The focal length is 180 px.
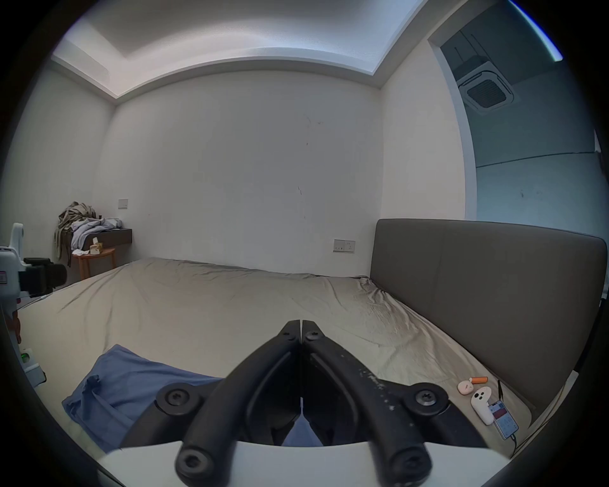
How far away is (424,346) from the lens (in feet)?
1.742

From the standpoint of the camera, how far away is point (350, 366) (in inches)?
2.40

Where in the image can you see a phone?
(504, 421)

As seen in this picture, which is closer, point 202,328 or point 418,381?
point 418,381

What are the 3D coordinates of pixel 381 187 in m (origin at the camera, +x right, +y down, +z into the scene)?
(0.649, -0.479, 1.385)

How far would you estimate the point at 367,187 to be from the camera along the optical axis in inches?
54.28

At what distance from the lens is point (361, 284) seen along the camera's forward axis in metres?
1.296

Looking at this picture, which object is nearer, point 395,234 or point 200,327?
point 200,327

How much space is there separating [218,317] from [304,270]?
2.784 feet

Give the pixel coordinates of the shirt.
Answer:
(131, 379)

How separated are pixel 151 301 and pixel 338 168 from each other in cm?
151.2

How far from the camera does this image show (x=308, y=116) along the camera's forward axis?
126.5 centimetres

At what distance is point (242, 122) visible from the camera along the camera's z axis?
122.2cm

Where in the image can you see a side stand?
(98, 254)

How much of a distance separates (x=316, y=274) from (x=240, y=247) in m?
0.643

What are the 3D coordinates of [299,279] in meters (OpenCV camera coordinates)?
(-0.035, 0.254, 1.268)

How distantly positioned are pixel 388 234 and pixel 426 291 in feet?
1.787

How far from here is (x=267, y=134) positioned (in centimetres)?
125.8

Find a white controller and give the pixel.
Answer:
[481, 404]

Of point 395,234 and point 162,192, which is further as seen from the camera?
point 162,192

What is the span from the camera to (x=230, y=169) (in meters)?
1.267
